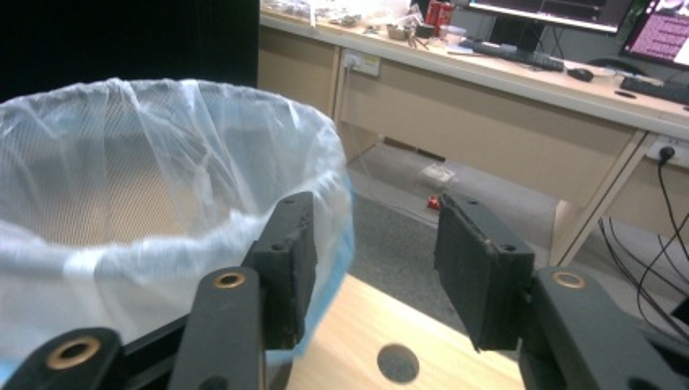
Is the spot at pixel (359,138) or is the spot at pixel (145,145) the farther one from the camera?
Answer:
The spot at pixel (359,138).
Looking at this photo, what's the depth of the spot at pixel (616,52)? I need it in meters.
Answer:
Around 1.5 metres.
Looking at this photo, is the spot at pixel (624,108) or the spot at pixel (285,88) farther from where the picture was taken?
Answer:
The spot at pixel (285,88).
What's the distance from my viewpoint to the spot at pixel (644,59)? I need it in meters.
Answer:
Around 1.3 metres.
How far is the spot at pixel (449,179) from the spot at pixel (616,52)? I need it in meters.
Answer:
Around 0.9 metres.
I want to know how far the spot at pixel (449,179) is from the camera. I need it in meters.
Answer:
Around 2.0 metres.
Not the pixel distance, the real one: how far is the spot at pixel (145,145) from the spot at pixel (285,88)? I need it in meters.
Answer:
Around 1.6 metres.
